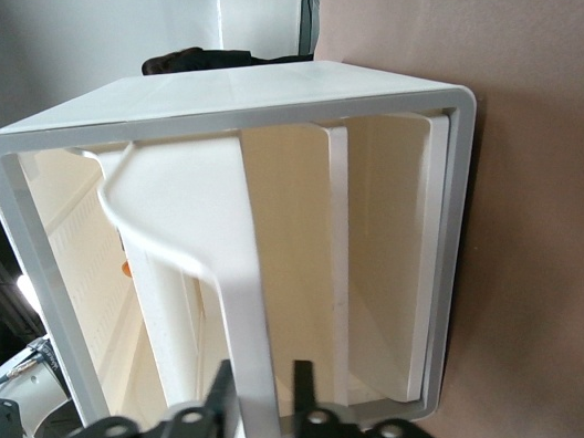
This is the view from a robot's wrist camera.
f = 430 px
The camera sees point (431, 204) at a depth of 0.30 m.
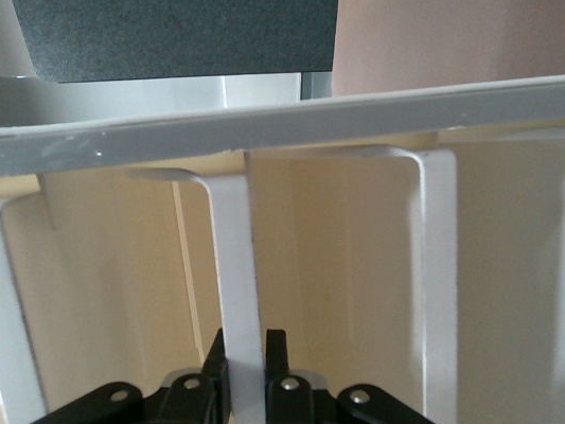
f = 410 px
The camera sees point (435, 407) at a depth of 0.15 m.
